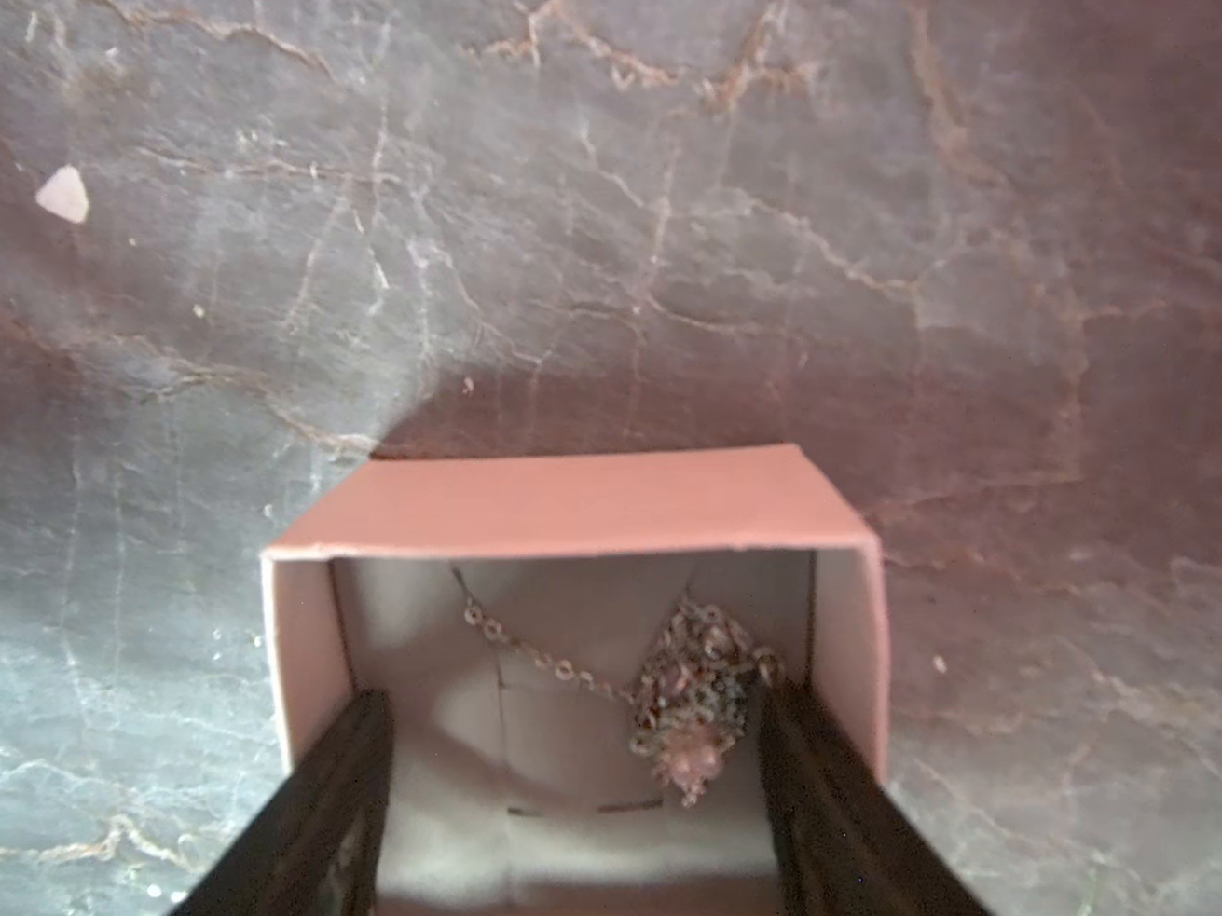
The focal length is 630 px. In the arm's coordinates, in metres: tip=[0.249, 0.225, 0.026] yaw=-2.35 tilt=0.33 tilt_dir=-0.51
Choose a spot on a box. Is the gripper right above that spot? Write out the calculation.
Box: pixel (593, 851)
Where the gripper would land: (573, 710)
Offset right in the image ≈ 0.004 m
Offset up in the image ≈ -0.023 m
Image right, in the arm's axes = (cos(yaw), sin(yaw)) = (cos(-2.35), sin(-2.35)) = (-0.703, -0.711)
Image up, in the arm's axes = (-sin(yaw), cos(yaw)) = (0.711, -0.703)
Move = offset right × image right + offset up × image up = 0.004 × (-0.703, -0.711) + (-0.023) × (0.711, -0.703) = (-0.019, 0.013) m
Goal = tip + move = (0.249, 0.225) + (-0.019, 0.013) = (0.230, 0.238) m
Distance to move = √((-0.019)² + 0.013²) = 0.023 m
Lined up (within 0.02 m)? 0.023 ≥ 0.02, so no
